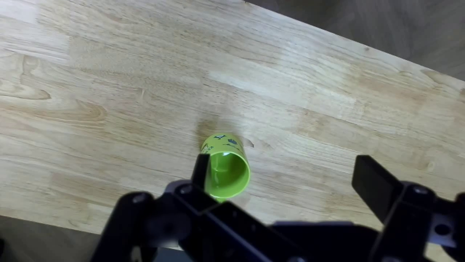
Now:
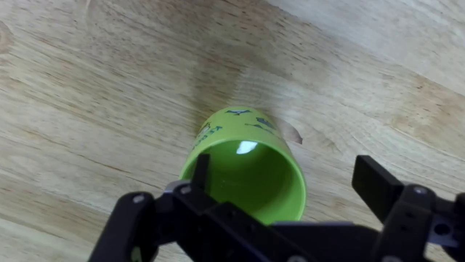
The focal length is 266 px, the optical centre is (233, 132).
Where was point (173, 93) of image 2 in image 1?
[187, 130]
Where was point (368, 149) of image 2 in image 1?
[287, 145]
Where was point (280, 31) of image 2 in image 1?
[235, 96]
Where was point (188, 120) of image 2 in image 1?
[195, 142]
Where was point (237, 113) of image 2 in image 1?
[219, 138]
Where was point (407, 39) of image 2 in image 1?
[295, 93]
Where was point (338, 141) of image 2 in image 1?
[271, 143]
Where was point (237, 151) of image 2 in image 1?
[221, 154]
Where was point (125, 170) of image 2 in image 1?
[165, 171]
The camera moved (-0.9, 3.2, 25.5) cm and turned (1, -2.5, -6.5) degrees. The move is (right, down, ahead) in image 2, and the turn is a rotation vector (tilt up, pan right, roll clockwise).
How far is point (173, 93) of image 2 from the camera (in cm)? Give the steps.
Match in image 1: (187, 130)
Lens distortion: small
Corrected for the turn = (187, 130) rotated by (-1, 2.5, 6.5) degrees = (199, 130)
Parallax in y = 130 - 93 = 37 px
Pixels from centre = 130 - 132 = -2 px
Depth = (focal length * move down - pixels from centre * move ahead) / parallax = (266 * 3.2 - (-2) * 25.5) / 37 = (851.2 - (-51)) / 37 = 902.2 / 37 = 24.4 cm
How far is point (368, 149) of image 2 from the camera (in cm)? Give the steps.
Match in image 1: (287, 145)
Lens distortion: small
Corrected for the turn = (287, 145) rotated by (-1, 2.5, 6.5) degrees = (297, 157)
Parallax in x = 297 - 368 = -71 px
Pixels from centre = 297 - 233 = 64 px
Depth = (focal length * move right - pixels from centre * move ahead) / parallax = (266 * (-0.9) - 64 * 25.5) / (-71) = (-239.4 - 1632) / (-71) = -1871.4 / (-71) = 26.4 cm
